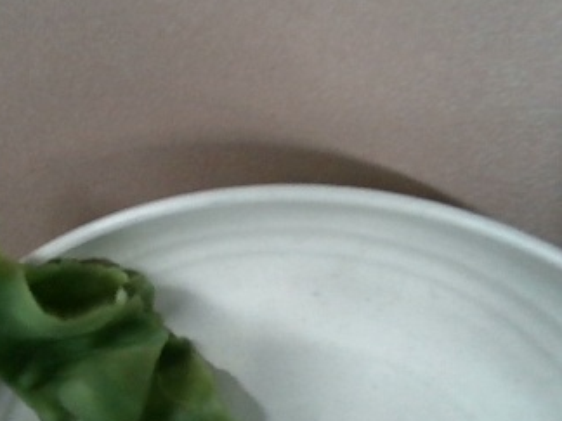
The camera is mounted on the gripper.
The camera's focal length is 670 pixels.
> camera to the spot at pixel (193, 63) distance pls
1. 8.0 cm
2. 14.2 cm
2
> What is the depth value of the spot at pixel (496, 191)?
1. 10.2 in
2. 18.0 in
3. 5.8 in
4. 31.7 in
3
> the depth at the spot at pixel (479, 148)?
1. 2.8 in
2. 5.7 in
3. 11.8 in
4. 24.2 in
2
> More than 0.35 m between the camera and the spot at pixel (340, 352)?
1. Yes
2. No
2
